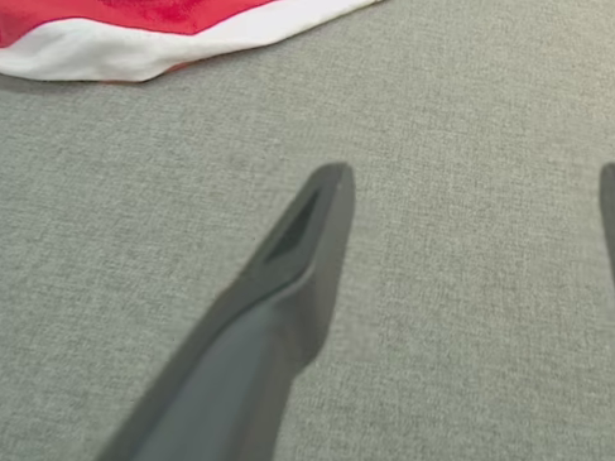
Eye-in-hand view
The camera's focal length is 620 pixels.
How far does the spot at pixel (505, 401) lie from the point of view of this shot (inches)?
7.8 inches, roughly.
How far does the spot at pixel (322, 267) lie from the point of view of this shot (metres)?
The depth is 0.088 metres.
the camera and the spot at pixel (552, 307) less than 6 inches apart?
No
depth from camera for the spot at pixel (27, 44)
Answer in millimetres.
Depth: 273 millimetres.
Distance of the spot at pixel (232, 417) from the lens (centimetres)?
I'd say 7.0 centimetres.
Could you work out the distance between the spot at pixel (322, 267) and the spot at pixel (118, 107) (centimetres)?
~21.1 centimetres
